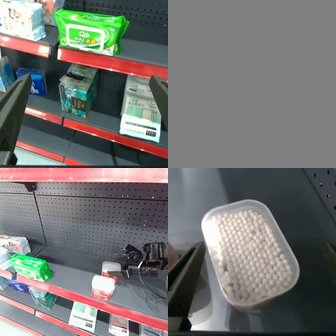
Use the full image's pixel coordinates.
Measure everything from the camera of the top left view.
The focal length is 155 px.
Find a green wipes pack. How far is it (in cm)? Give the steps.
Location: (89, 30)
Edge pixels: (58, 29), (122, 36)
Apparent size = sqrt((122 - 58)^2 + (36 - 29)^2) = 64 px
True size: about 18.7 cm
Distance from the camera = focal length * true size / apparent size = 155 * 18.7 / 64 = 45.3 cm
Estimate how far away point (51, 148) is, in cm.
96.5
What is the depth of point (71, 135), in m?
1.035
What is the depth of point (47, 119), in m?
0.763
